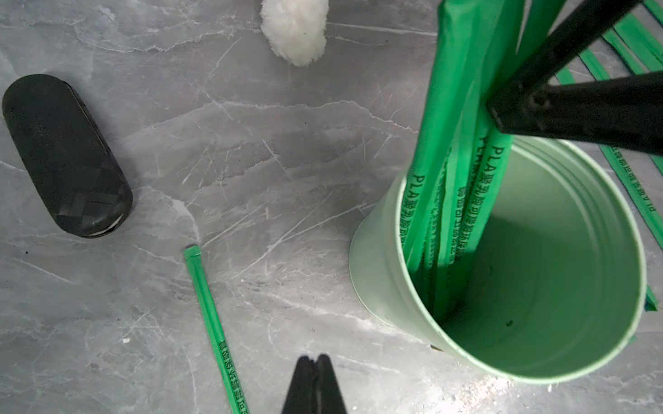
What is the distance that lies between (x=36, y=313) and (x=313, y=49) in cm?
33.1

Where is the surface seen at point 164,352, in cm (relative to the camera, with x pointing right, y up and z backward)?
(-13.9, -11.3, -25.1)

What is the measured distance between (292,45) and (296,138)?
3.24 inches

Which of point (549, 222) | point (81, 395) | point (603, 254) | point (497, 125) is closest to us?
point (497, 125)

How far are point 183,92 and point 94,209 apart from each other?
13.5cm

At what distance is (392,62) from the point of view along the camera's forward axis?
1.064 ft

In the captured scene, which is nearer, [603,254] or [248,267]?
[603,254]

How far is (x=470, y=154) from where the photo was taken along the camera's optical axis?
0.444ft

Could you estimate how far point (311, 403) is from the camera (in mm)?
74

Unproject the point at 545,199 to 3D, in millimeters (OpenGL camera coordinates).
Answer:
(113, 4, -166)

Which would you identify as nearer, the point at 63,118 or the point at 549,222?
the point at 549,222

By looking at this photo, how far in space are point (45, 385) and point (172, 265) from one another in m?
0.128

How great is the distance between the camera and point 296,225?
0.920 feet

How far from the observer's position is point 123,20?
322 millimetres

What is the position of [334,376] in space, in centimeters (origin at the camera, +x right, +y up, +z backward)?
(0.1, -4.4, -8.6)

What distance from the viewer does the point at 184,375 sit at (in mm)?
248

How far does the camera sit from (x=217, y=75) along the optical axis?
12.25 inches

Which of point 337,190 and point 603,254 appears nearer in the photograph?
point 603,254

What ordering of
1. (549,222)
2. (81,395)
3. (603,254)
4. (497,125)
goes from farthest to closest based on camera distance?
(81,395), (549,222), (603,254), (497,125)

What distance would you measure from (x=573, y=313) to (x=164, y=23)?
419 mm

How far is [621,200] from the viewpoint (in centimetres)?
13.3

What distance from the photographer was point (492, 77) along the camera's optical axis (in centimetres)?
11.4

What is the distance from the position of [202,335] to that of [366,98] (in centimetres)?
25.9
